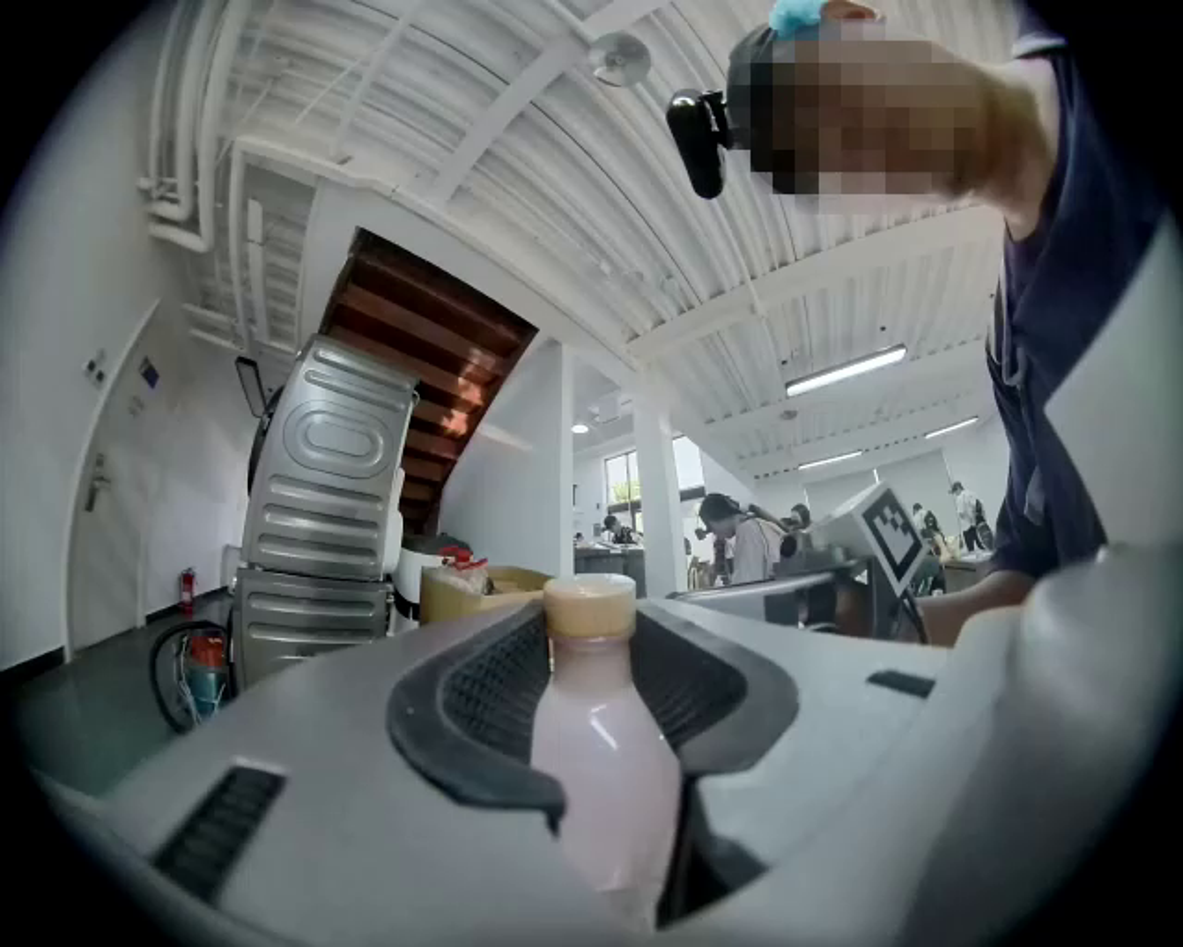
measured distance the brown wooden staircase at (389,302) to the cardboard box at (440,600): 1.65 meters
